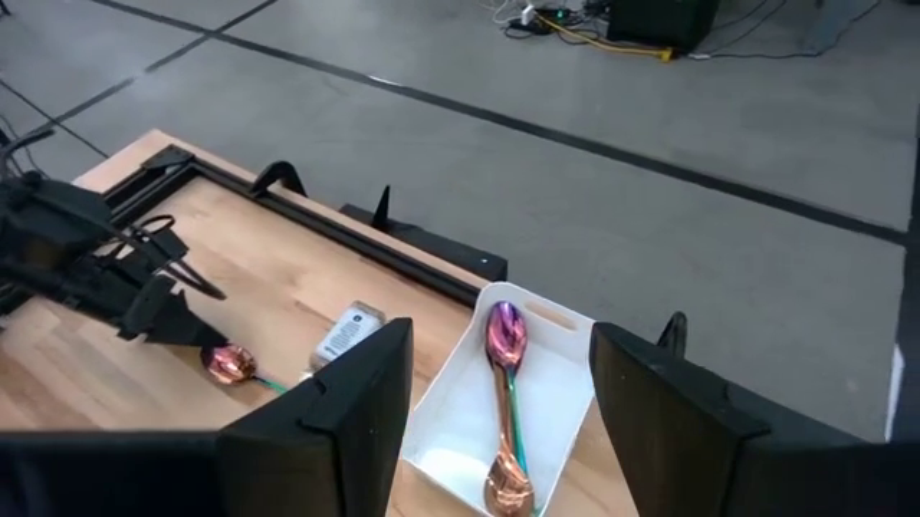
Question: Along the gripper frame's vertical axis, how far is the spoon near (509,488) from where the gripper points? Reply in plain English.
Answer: Move the gripper 25.6 centimeters down.

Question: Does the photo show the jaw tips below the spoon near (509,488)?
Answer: No.

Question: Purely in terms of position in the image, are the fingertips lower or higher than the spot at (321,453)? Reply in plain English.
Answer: The fingertips are higher in the image.

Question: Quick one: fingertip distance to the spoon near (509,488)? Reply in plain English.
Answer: Around 32.6 centimeters, I'd say.

